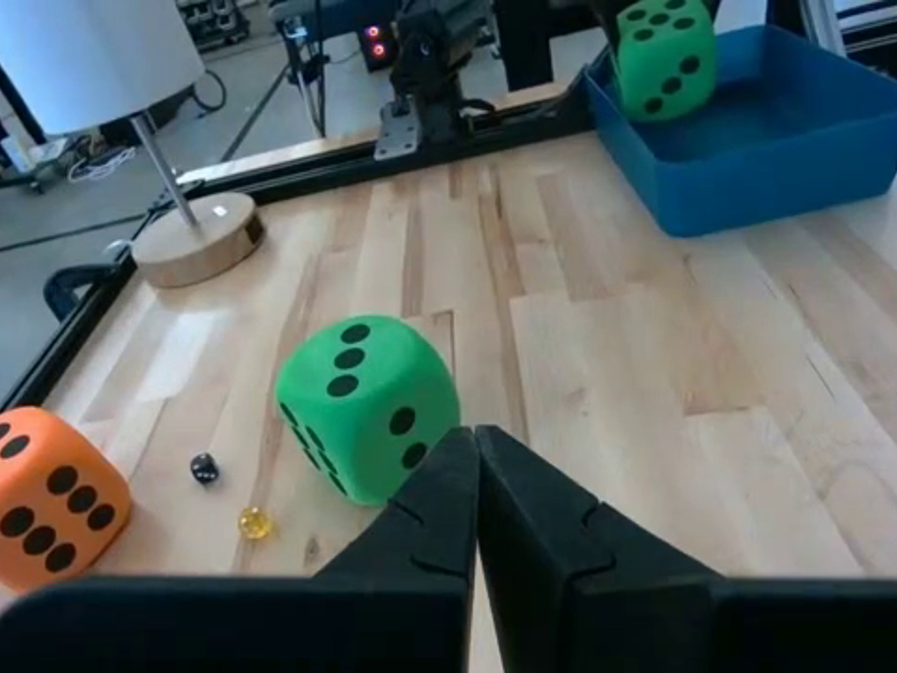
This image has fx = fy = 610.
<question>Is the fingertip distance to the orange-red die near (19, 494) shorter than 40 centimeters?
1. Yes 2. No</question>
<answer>1</answer>
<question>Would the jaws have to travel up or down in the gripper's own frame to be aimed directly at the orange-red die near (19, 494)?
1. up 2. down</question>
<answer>2</answer>
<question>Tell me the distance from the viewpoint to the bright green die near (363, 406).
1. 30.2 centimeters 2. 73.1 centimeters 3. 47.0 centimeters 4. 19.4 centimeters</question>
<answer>1</answer>
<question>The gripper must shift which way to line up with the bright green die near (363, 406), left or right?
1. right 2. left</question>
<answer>2</answer>
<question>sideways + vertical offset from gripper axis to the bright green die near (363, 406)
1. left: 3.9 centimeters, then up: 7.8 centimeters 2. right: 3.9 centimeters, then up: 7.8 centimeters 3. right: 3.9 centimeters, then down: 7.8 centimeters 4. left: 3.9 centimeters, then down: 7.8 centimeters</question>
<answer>4</answer>
